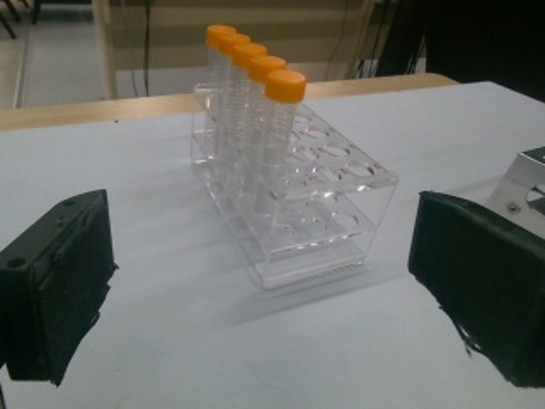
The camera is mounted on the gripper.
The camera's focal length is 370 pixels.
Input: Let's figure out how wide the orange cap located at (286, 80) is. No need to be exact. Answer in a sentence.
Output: The true width of the orange cap located at (286, 80) is 2 cm.
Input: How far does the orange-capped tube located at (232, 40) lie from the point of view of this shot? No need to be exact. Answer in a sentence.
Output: The camera's distance to the orange-capped tube located at (232, 40) comes out to 24 cm.
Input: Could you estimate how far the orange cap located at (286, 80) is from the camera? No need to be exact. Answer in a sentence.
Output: Measured from the camera, the orange cap located at (286, 80) is 19 cm away.
